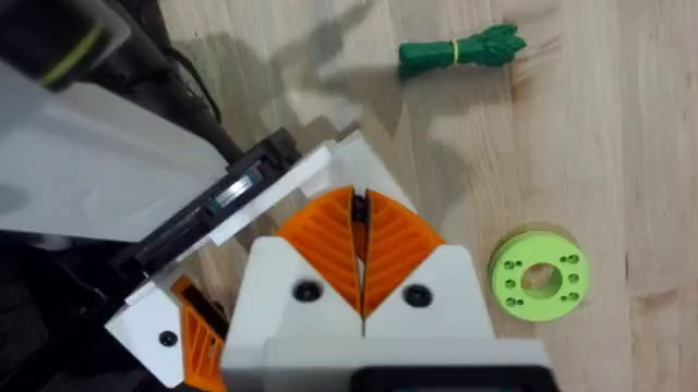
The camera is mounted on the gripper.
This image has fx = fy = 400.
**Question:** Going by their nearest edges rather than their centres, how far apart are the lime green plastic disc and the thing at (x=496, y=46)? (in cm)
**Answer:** 15.0

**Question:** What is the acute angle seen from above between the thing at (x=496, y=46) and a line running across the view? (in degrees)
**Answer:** 8

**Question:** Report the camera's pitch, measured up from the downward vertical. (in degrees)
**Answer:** 16

